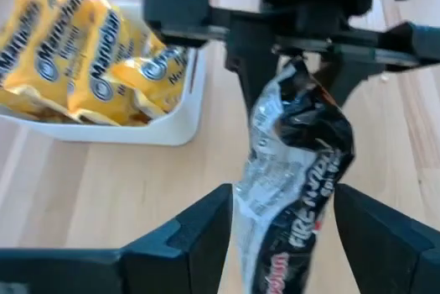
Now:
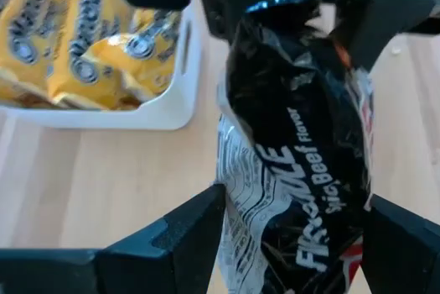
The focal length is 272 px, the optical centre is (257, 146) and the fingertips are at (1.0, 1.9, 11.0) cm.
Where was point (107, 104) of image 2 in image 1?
[118, 120]
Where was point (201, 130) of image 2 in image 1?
[204, 146]
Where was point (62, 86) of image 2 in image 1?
[81, 103]
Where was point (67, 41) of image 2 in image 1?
[88, 62]
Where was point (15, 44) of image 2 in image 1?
[41, 64]
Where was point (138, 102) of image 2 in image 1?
[147, 118]
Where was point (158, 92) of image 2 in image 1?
[167, 111]
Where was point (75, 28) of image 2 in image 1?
[96, 51]
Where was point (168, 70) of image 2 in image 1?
[178, 90]
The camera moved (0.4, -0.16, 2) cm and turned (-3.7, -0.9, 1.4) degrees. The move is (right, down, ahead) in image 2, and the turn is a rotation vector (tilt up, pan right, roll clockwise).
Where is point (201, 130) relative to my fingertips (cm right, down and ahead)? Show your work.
Match in image 1: (204, 146)
Lens distortion: small
With the camera's turn undone = (204, 146) rotated by (3.7, 0.9, -1.4) degrees = (208, 130)
Parallax in x = 208 - 201 = 7 px, too small to triangulate
Depth by eye ≈ 29.5 cm
Right of the camera = (x - centre x) · depth / focal length = (201 - 257) · 29.5 / 272 = -6.1 cm
Down from the camera = (y - centre y) · depth / focal length = (130 - 146) · 29.5 / 272 = -1.7 cm
From the fingertips = (right, down, depth) - fingertips = (-6.1, -1.7, 29.5) - (1.0, 1.9, 11.0) = (-7.1, -3.6, 18.5) cm
Would the fingertips close on that exact spot? no
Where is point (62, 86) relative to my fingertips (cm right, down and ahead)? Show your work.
Match in image 1: (81, 103)
Lens distortion: small
With the camera's turn undone = (81, 103) rotated by (3.7, 0.9, -1.4) degrees = (84, 90)
Parallax in x = 84 - 62 = 22 px
Pixels from centre = 84 - 257 = -173 px
Depth = (focal length · move right - pixels from centre · move ahead) / parallax = (272 · 0.4 - (-173) · 2) / 22 = (108.8 - (-346)) / 22 = 454.8 / 22 = 20.7 cm
Right of the camera ≈ -15.0 cm
Down from the camera ≈ -4.6 cm
From the fingertips = (right, down, depth) - fingertips = (-15.0, -4.6, 20.7) - (1.0, 1.9, 11.0) = (-16.0, -6.5, 9.7) cm
Would the fingertips close on that exact spot? no
